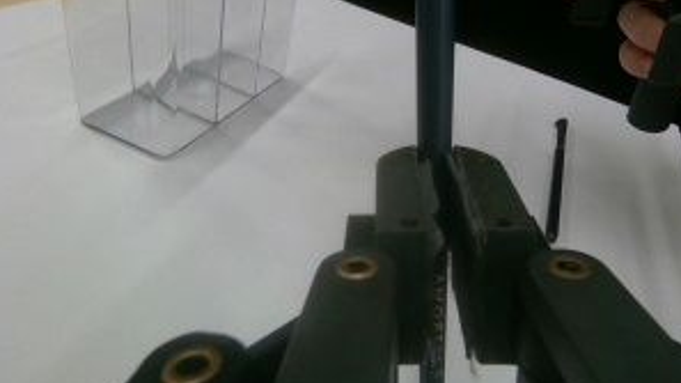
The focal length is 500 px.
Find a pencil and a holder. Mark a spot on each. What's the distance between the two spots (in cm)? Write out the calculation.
Pencil: at (434, 30), depth: about 9.1 cm
Holder: at (177, 21), depth: about 22.3 cm
Offset in the image plane: about 11.0 cm
Depth offset = 22.3 - 9.1 = 13.2 cm
Distance = sqrt(offset in the image plane^2 + depth offset^2) = sqrt(11.0^2 + 13.2^2) = 17.2 cm
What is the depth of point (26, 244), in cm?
20.0
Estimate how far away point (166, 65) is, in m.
0.23
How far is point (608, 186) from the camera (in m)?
0.35
